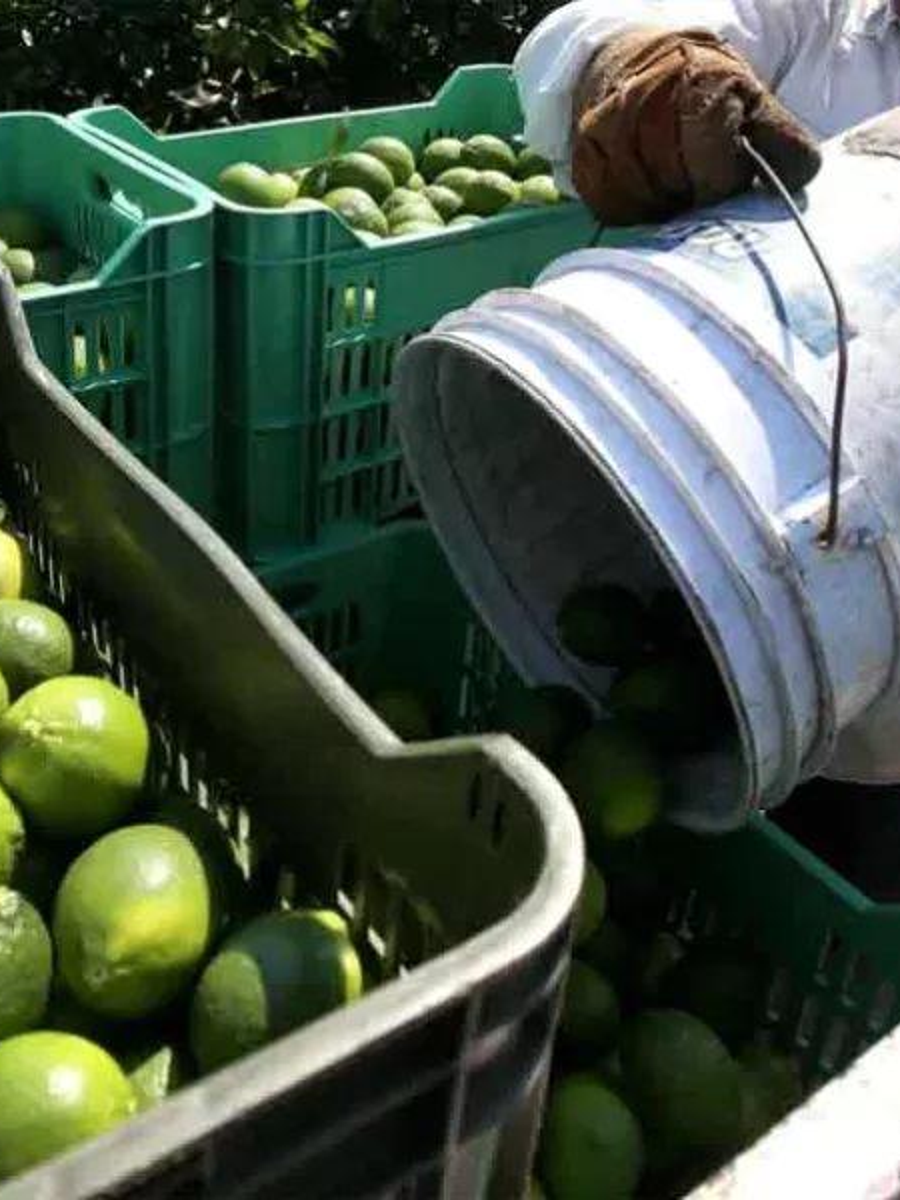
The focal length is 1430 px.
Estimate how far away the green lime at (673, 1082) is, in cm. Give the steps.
Endpoints: (681, 1010), (681, 1156)
Real span ≈ 5.6 cm
Apparent span = 1156 - 1010 = 146 px
Depth = focal length * real span / apparent span = 1430 * 5.6 / 146 = 54.8 cm
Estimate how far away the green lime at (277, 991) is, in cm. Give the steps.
Endpoints: (188, 1029), (356, 945)
Real span ≈ 5.7 cm
Apparent span = sqrt((356 - 188)^2 + (1029 - 945)^2) = 188 px
Depth = focal length * real span / apparent span = 1430 * 5.7 / 188 = 43.4 cm
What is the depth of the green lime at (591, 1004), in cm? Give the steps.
Endpoints: (593, 964), (574, 1061)
Real span ≈ 4.0 cm
Apparent span = sqrt((593 - 574)^2 + (1061 - 964)^2) = 99 px
Depth = focal length * real span / apparent span = 1430 * 4.0 / 99 = 57.8 cm
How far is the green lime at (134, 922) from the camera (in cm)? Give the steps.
Endpoints: (135, 824), (134, 1019)
Real span ≈ 6.4 cm
Apparent span = sqrt((135 - 134)^2 + (1019 - 824)^2) = 195 px
Depth = focal length * real span / apparent span = 1430 * 6.4 / 195 = 46.9 cm
